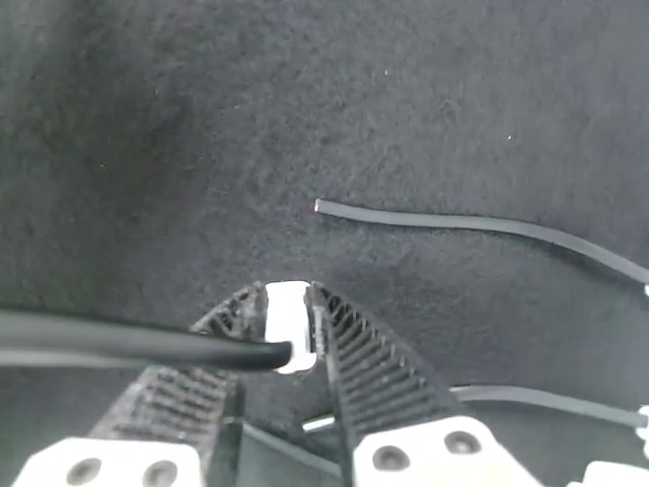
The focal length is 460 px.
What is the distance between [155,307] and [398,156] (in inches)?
3.93

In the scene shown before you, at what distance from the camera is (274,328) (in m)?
0.117

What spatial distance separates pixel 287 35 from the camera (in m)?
0.163

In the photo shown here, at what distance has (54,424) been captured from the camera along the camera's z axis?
0.155 metres

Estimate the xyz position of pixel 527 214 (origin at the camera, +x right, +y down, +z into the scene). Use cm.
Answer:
(7.6, -0.8, 16.8)

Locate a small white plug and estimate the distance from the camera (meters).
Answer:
(286, 325), 0.117 meters

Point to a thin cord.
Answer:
(456, 222)

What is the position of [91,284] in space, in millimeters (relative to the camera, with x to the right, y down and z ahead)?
(-77, 16, 156)

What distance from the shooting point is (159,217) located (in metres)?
0.159

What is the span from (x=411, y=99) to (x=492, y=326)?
0.284 ft

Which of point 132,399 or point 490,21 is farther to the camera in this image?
point 490,21

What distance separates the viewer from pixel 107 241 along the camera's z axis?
6.19 inches

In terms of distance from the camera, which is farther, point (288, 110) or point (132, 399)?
point (288, 110)

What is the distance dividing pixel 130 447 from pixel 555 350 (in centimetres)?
14.9

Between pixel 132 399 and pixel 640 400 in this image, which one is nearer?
pixel 132 399

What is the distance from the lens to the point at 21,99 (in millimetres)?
155

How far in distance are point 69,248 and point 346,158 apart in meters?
0.099

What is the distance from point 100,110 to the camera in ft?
0.517

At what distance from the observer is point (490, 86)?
0.168 meters
